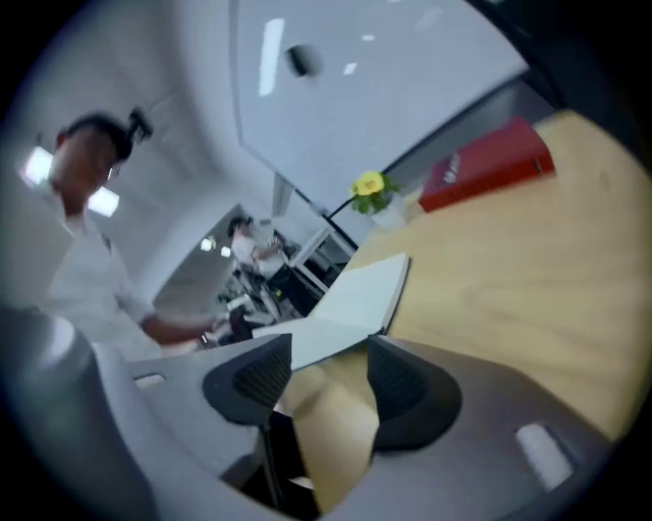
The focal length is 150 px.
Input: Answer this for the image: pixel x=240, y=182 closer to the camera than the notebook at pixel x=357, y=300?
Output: No.
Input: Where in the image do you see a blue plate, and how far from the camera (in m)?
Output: Not in the image.
